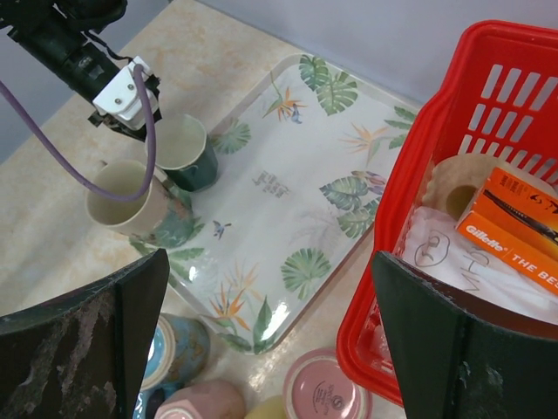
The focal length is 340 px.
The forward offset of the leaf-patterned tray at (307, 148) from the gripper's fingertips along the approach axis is 350 millimetres.
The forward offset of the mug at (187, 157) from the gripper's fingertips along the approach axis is 289 millimetres.
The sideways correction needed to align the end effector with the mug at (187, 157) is 125 millimetres left.
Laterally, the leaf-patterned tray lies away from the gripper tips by 51 millimetres right.
